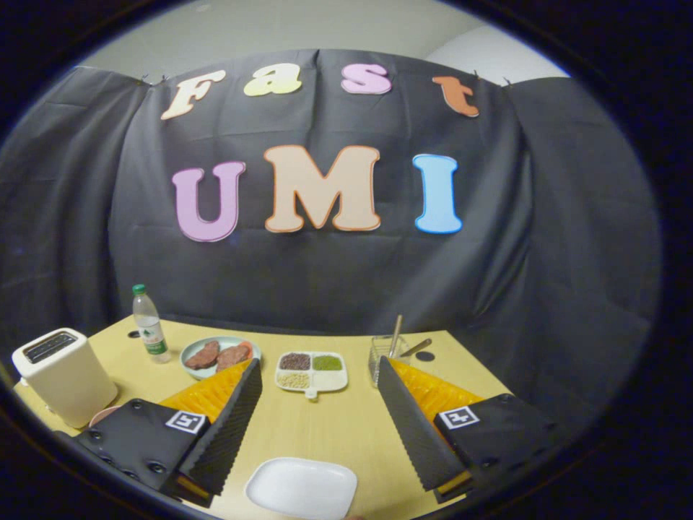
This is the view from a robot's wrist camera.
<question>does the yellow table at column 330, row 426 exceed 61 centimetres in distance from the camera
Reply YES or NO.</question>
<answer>NO</answer>
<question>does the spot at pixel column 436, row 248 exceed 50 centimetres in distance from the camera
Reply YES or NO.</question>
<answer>YES</answer>
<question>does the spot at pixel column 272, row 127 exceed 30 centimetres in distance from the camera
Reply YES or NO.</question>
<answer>YES</answer>
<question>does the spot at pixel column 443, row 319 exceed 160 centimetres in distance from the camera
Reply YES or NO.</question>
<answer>NO</answer>
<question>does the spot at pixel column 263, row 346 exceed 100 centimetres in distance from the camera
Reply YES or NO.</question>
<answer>NO</answer>
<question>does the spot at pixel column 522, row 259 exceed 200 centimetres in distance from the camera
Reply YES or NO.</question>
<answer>NO</answer>
